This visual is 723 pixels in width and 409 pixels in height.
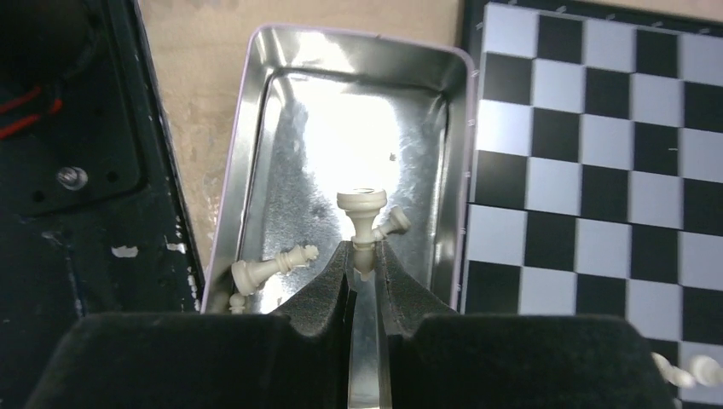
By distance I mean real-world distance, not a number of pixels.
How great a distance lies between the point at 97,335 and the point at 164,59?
9.79 inches

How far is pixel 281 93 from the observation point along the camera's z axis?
0.227 metres

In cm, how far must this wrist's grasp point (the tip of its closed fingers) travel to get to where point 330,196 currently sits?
7.9

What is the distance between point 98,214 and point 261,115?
0.110 m

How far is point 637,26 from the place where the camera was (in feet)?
0.765

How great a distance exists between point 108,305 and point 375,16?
0.781ft

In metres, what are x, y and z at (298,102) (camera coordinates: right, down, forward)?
(-0.043, -0.066, 0.228)

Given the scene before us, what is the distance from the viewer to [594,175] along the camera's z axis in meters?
0.218

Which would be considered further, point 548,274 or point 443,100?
point 443,100

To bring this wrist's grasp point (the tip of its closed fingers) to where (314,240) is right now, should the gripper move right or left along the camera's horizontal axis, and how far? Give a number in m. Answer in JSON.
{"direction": "left", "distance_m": 0.030}

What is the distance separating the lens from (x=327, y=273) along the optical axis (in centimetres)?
10.5

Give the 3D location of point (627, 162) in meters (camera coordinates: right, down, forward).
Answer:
(0.156, -0.029, 0.220)

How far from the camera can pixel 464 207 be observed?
0.694ft

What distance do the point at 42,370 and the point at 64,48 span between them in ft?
0.571

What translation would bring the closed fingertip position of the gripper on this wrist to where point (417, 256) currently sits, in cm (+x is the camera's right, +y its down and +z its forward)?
(3.0, 1.2, 6.9)

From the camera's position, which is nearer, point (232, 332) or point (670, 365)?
point (232, 332)

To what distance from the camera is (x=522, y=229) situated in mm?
212

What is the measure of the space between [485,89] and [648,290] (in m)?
0.150

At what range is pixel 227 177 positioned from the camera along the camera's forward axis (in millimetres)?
174

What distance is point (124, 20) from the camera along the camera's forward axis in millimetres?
228

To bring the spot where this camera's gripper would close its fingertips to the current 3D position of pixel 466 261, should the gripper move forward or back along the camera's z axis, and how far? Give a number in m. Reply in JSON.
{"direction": "forward", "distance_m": 0.059}

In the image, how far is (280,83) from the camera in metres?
0.227

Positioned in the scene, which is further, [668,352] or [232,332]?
[668,352]

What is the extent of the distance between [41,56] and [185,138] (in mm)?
78

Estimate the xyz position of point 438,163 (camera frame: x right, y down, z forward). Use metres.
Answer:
(0.043, -0.029, 0.227)
